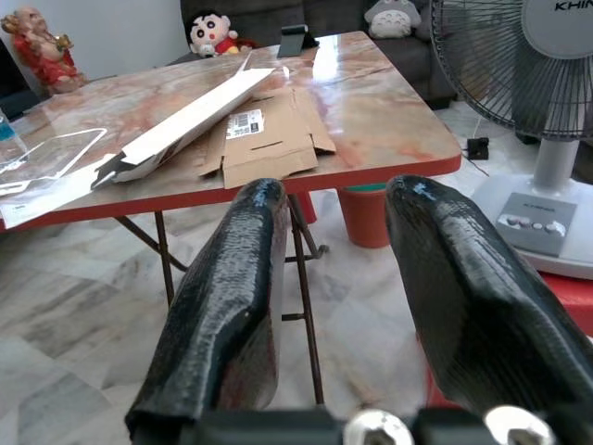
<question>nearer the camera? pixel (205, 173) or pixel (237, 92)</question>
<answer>pixel (205, 173)</answer>
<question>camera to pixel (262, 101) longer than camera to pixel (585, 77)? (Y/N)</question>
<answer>Y</answer>
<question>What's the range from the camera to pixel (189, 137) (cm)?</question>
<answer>46.9 cm</answer>
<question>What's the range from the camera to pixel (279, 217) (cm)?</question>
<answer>8.2 cm</answer>
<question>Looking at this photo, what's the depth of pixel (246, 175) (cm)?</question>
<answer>38.2 cm</answer>
